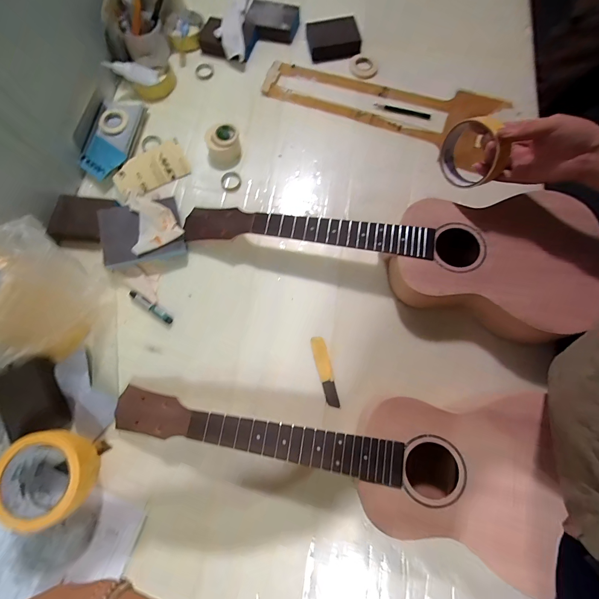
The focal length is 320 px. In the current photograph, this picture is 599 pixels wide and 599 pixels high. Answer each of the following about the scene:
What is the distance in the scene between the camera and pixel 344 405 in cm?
44.6

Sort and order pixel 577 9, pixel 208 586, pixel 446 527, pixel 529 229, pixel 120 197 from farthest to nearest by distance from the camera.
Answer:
pixel 577 9 > pixel 120 197 > pixel 529 229 > pixel 208 586 > pixel 446 527

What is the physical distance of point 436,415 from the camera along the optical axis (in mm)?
379

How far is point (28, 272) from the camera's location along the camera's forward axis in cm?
36.6

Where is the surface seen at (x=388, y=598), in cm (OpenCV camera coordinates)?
(10.8, 36.1, 38.6)

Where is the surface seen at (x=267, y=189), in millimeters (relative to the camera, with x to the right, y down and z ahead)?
(-54, -188, 544)

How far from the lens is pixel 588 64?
727mm

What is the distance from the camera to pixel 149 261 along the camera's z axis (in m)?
0.493

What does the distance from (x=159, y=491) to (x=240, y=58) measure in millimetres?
741

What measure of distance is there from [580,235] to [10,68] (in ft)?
3.065

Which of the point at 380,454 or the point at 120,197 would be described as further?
the point at 120,197

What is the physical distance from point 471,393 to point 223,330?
0.365m

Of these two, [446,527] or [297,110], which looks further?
[297,110]

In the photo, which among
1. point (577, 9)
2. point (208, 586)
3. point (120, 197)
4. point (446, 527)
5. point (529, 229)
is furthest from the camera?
point (577, 9)

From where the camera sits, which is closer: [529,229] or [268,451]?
[268,451]

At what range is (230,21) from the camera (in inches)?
23.37

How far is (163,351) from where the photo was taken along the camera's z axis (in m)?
0.473

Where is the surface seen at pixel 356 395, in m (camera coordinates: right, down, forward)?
(0.081, 0.135, 0.449)

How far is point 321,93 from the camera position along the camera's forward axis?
58.3 centimetres

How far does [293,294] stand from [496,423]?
0.306 m

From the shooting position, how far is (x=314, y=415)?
1.450 ft

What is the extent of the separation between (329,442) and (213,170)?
0.467m

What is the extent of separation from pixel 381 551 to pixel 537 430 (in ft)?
0.805
